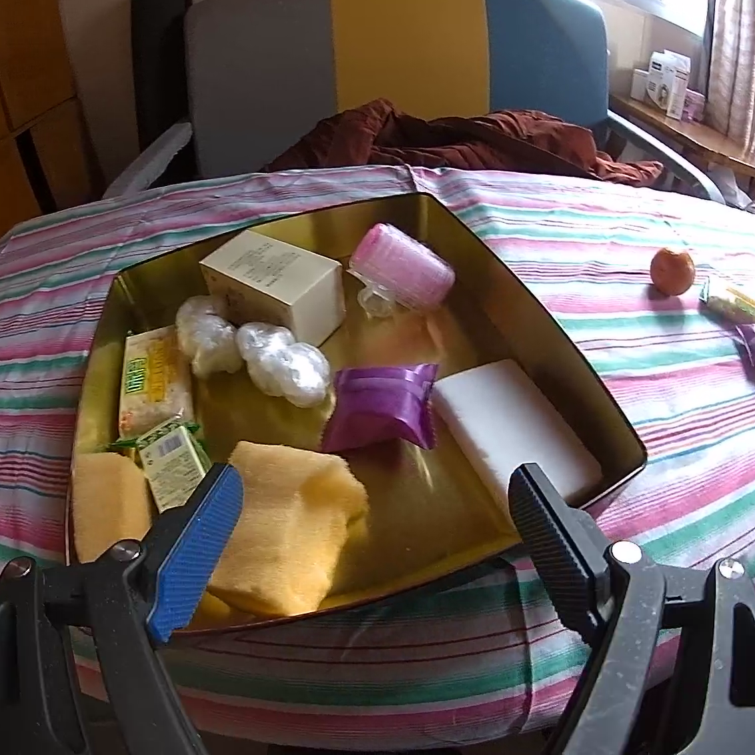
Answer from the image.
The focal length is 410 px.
Which has less clearance from the photo's bottom edge, the purple packet at (x=381, y=407) or the pink roller?

the purple packet

Viewed in portrait after a clockwise quarter-turn, does the white block at (x=510, y=428) lie toward the top or bottom?

bottom

Turn the picture a full 360 degrees. Is the white block at (x=510, y=428) now to the left or right of the purple packet at (x=381, y=407)?

right

